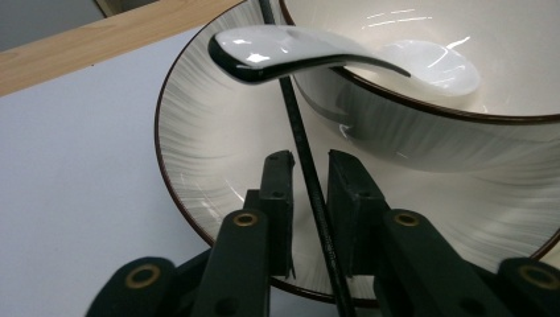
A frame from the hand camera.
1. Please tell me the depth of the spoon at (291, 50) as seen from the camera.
Maybe 6.1 centimetres.
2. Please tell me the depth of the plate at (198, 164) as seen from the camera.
Maybe 12.9 centimetres.
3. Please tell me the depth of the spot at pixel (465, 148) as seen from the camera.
Maybe 7.7 centimetres.
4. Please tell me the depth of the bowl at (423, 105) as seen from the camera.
Maybe 6.9 centimetres.
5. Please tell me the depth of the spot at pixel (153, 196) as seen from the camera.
Maybe 14.6 centimetres.
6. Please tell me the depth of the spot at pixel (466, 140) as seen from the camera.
Maybe 7.4 centimetres.
